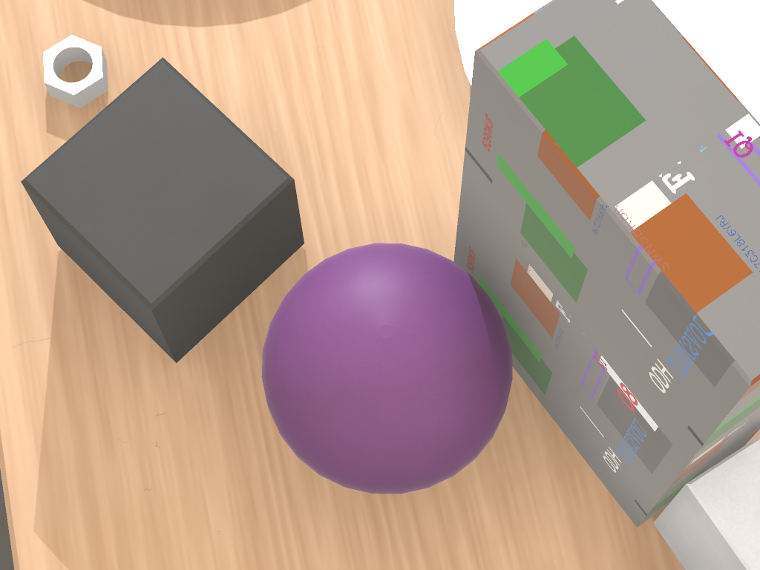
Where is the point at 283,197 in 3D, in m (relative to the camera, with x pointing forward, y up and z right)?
(0.466, 0.026, -0.028)

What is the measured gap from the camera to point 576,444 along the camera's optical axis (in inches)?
19.23

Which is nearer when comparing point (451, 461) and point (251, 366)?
point (451, 461)

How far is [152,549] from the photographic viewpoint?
19.04 inches

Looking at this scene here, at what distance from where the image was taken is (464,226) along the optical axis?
0.450 m

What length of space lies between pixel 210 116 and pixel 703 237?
7.08 inches

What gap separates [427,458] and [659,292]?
4.55 inches

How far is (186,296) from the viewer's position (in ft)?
1.522

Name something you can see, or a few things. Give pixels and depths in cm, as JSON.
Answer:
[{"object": "ball", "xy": [387, 368], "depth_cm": 42.7}, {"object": "nut", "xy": [67, 56], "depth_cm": 53.2}]

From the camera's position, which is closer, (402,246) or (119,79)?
(402,246)

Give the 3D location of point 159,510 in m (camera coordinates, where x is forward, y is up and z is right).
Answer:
(0.487, -0.069, -0.067)

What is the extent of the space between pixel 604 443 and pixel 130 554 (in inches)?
5.77

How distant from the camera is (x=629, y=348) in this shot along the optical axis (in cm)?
38.5

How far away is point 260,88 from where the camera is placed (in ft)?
1.748

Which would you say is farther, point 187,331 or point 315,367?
point 187,331

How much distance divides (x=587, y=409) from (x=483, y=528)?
5.8cm

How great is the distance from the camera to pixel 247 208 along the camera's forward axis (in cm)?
45.9

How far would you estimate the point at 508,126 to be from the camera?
1.198ft
